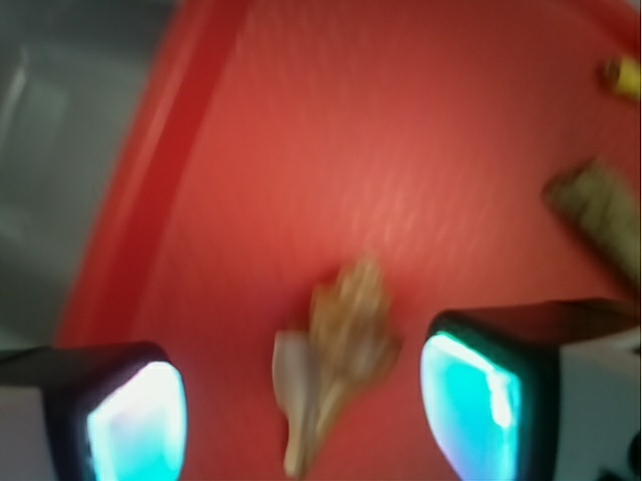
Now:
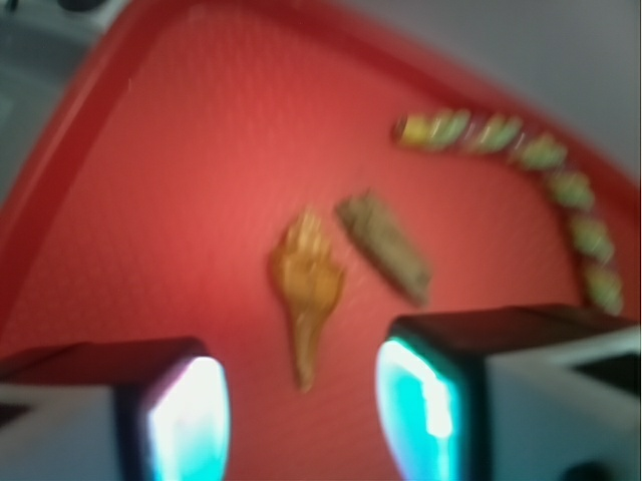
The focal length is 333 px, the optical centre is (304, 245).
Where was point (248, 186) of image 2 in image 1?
[427, 168]
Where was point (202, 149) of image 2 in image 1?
[358, 121]
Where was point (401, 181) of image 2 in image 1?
[626, 147]
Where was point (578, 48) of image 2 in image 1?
out of view
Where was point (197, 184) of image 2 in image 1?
[356, 171]
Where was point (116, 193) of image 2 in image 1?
[249, 194]
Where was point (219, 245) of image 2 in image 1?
[394, 253]
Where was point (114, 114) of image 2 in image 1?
[233, 84]
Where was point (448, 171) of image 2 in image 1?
out of view
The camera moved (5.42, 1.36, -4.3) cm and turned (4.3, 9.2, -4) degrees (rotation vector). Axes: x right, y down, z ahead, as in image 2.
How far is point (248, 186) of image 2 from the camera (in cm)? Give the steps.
Same point in image 1: (427, 168)
Lens distortion: small
With the camera's turn undone = (427, 168) rotated by (-4.3, -9.2, 4) degrees = (372, 203)
Parallax in x = 372 - 248 = 124 px
Pixels from centre = 372 - 304 = 68 px
Depth = (focal length * move right - pixels from centre * move ahead) / parallax = (333 * 5.42 - 68 * (-4.3)) / 124 = (1804.86 - (-292.4)) / 124 = 2097.26 / 124 = 16.9 cm
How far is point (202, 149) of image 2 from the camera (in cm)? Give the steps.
Same point in image 1: (358, 121)
Lens distortion: small
With the camera's turn undone = (358, 121) rotated by (-4.3, -9.2, 4) degrees = (311, 152)
Parallax in x = 311 - 202 = 109 px
Pixels from centre = 311 - 304 = 7 px
Depth = (focal length * move right - pixels from centre * move ahead) / parallax = (333 * 5.42 - 7 * (-4.3)) / 109 = (1804.86 - (-30.1)) / 109 = 1834.96 / 109 = 16.8 cm
